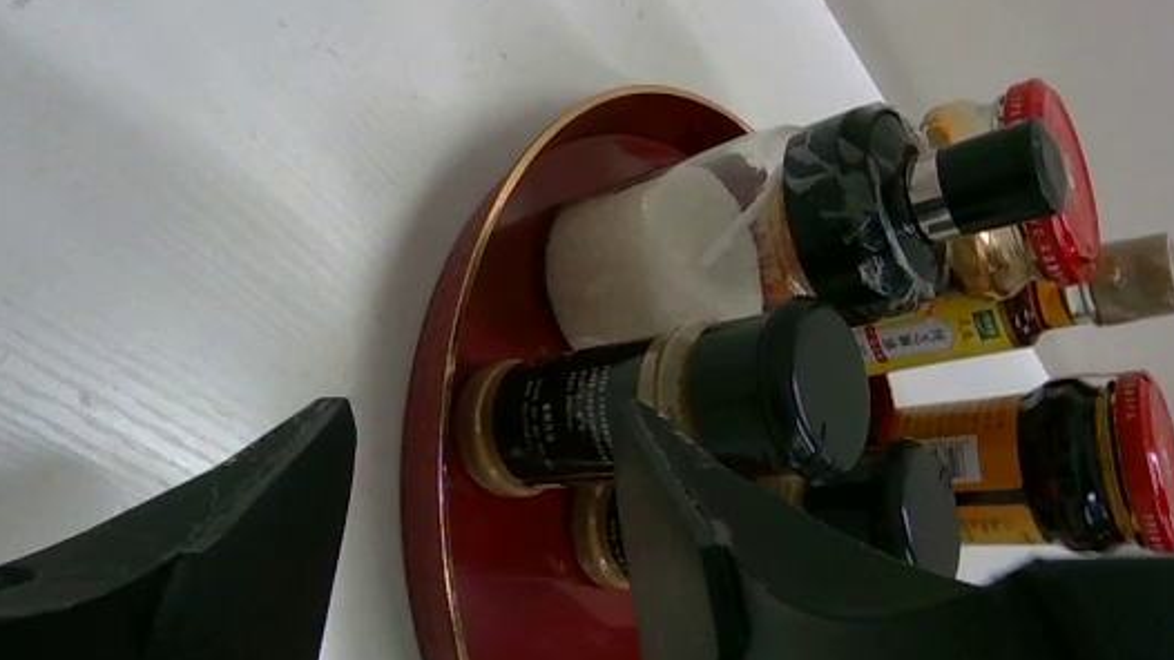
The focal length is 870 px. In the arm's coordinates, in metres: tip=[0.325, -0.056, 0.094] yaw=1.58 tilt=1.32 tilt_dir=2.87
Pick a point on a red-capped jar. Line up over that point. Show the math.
Red-capped jar: pixel (1052, 248)
Where the gripper would land: (235, 467)
Error right in the image ~ 0.174 m
Error up in the image ~ 0.067 m
Image right, in the arm's axes = (cos(yaw), sin(yaw)) = (cos(1.58), sin(1.58)) = (-0.009, 1.000)
Image up, in the arm's axes = (-sin(yaw), cos(yaw)) = (-1.000, -0.009)
Move = error right * image right + error up * image up = 0.174 * (-0.009, 1.000) + 0.067 * (-1.000, -0.009) = (-0.069, 0.173) m
Target = tip + move = (0.325, -0.056) + (-0.069, 0.173) = (0.256, 0.117) m
Distance to move = sqrt((-0.069)**2 + 0.173**2) = 0.186 m
Lined up already (within 0.02 m)? 0.186 >= 0.02, so no
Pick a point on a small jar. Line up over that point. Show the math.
Small jar: pixel (844, 219)
Where the gripper would land: (235, 467)
Error right in the image ~ 0.098 m
Error up in the image ~ 0.061 m
Image right, in the arm's axes = (cos(yaw), sin(yaw)) = (cos(1.58), sin(1.58)) = (-0.009, 1.000)
Image up, in the arm's axes = (-sin(yaw), cos(yaw)) = (-1.000, -0.009)
Move = error right * image right + error up * image up = 0.098 * (-0.009, 1.000) + 0.061 * (-1.000, -0.009) = (-0.062, 0.097) m
Target = tip + move = (0.325, -0.056) + (-0.062, 0.097) = (0.263, 0.041) m
Distance to move = sqrt((-0.062)**2 + 0.097**2) = 0.115 m
Lined up already (within 0.02 m)? 0.115 >= 0.02, so no
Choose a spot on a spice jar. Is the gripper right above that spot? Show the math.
Spice jar: pixel (1072, 464)
Where the gripper would land: (235, 467)
Error right in the image ~ 0.250 m
Error up in the image ~ 0.015 m
Image right, in the arm's axes = (cos(yaw), sin(yaw)) = (cos(1.58), sin(1.58)) = (-0.009, 1.000)
Image up, in the arm's axes = (-sin(yaw), cos(yaw)) = (-1.000, -0.009)
Move = error right * image right + error up * image up = 0.250 * (-0.009, 1.000) + 0.015 * (-1.000, -0.009) = (-0.017, 0.250) m
Target = tip + move = (0.325, -0.056) + (-0.017, 0.250) = (0.308, 0.194) m
Distance to move = sqrt((-0.017)**2 + 0.250**2) = 0.251 m
Lined up (within 0.02 m)? 0.251 >= 0.02, so no
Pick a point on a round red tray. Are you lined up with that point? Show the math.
Round red tray: pixel (527, 645)
Where the gripper would land: (235, 467)
Error right in the image ~ 0.097 m
Error up in the image ~ -0.042 m
Image right, in the arm's axes = (cos(yaw), sin(yaw)) = (cos(1.58), sin(1.58)) = (-0.009, 1.000)
Image up, in the arm's axes = (-sin(yaw), cos(yaw)) = (-1.000, -0.009)
Move = error right * image right + error up * image up = 0.097 * (-0.009, 1.000) + (-0.042) * (-1.000, -0.009) = (0.041, 0.097) m
Target = tip + move = (0.325, -0.056) + (0.041, 0.097) = (0.366, 0.041) m
Distance to move = sqrt(0.041**2 + 0.097**2) = 0.105 m
Lined up (within 0.02 m)? 0.105 >= 0.02, so no
